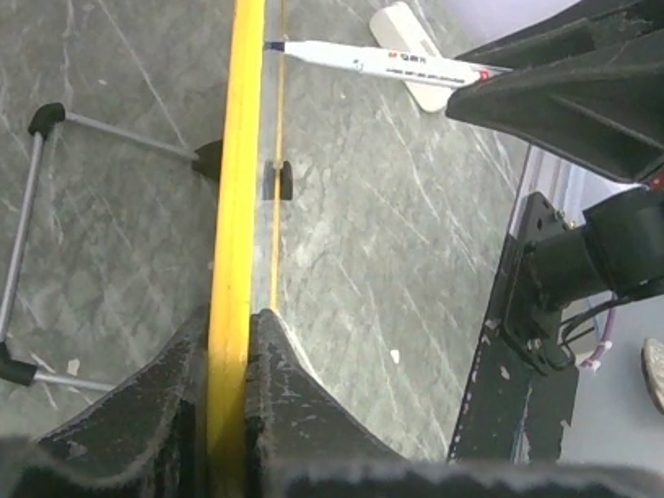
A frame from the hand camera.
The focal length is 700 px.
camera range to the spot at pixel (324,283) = 489 mm
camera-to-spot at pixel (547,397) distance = 624 mm
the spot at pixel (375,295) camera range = 523 mm
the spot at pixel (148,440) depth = 81 mm
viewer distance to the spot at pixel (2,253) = 335 mm
